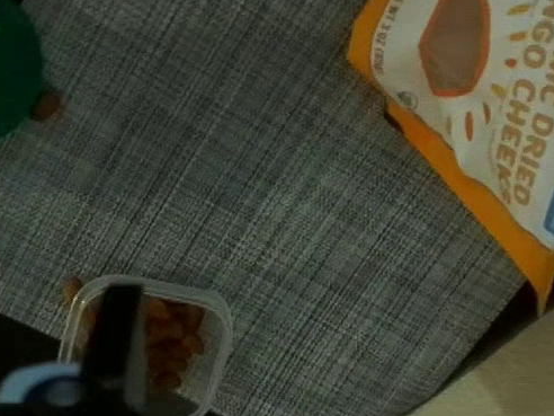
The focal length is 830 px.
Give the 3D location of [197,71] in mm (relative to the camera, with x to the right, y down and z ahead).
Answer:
(-42, -71, 434)

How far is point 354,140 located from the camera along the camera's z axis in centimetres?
46.7

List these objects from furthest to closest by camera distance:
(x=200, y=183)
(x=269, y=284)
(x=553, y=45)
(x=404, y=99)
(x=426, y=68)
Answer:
1. (x=269, y=284)
2. (x=200, y=183)
3. (x=404, y=99)
4. (x=426, y=68)
5. (x=553, y=45)

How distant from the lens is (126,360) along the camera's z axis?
0.417ft

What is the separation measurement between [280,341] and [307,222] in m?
0.08

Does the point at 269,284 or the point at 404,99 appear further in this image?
the point at 269,284

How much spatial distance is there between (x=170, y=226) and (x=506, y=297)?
0.22 m

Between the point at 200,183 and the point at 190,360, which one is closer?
the point at 200,183

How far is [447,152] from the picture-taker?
1.342 feet

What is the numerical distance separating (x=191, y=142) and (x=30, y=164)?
0.286 feet

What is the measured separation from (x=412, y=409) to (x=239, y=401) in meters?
0.12

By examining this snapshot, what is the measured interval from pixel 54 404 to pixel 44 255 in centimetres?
35.7

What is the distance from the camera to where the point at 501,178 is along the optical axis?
0.35 m

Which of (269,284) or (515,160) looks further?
(269,284)

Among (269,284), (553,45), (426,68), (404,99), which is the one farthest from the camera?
(269,284)

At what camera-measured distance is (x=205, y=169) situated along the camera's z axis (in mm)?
454

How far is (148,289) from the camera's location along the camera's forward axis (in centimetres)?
47.0

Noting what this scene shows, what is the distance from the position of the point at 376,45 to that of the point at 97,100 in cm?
14.5

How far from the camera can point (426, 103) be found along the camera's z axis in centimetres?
40.5

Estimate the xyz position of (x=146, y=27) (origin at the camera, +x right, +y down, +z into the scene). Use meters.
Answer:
(-0.067, -0.092, 0.421)

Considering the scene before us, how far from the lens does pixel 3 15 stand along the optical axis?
39.9 centimetres

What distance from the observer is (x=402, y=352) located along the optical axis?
1.721ft

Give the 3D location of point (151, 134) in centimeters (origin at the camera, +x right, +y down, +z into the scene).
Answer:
(-6.8, -3.9, 44.1)
